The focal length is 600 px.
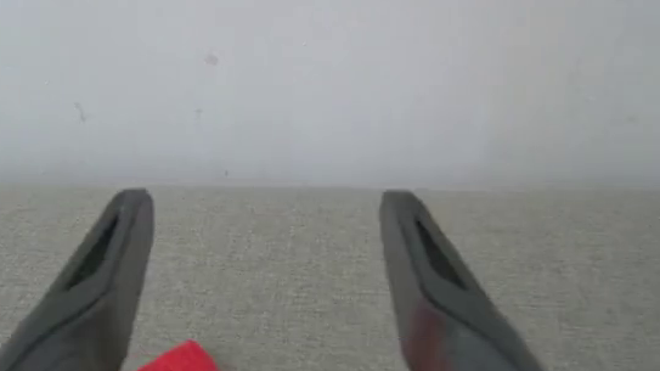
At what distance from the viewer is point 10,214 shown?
1.221ft

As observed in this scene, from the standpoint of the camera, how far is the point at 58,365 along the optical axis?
0.072 metres

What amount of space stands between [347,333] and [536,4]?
263 mm

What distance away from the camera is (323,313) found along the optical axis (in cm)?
29.6

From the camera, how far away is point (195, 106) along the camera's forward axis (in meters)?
0.480

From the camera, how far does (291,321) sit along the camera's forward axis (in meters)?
0.291

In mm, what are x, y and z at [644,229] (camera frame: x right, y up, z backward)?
(178, -24, -363)

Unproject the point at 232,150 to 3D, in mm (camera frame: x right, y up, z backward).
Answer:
(-84, 30, -506)

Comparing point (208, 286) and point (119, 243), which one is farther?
point (208, 286)

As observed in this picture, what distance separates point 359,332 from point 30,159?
15.29 inches

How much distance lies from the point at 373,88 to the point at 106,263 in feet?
1.271

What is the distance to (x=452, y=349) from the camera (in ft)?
0.265

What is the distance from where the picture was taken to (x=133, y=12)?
429mm

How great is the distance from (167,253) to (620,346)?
22.7 cm

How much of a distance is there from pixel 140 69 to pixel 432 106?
0.231 meters

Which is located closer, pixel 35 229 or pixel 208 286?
pixel 208 286

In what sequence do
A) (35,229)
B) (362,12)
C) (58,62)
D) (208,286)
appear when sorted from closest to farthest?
(208,286) → (35,229) → (362,12) → (58,62)

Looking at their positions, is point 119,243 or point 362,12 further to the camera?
point 362,12

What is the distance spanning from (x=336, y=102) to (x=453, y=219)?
149 mm

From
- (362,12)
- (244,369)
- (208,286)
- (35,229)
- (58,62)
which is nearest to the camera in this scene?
(244,369)

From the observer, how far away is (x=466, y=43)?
431mm

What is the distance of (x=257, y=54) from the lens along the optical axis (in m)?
0.445

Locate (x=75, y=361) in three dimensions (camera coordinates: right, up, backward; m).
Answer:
(-0.032, -0.022, -0.074)
